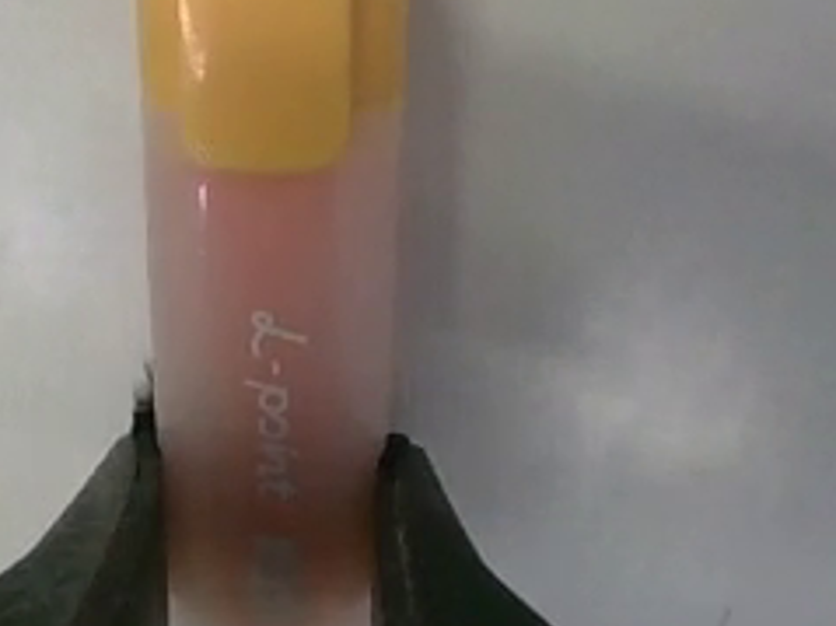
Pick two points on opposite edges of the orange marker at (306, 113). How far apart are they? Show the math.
True size ≈ 2.2 cm
Edge pixels: (148, 113), (400, 113)
Size in pixels = 400 - 148 = 252 px
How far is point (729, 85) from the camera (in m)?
0.13
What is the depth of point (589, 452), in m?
0.15
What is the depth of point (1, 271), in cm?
14.5
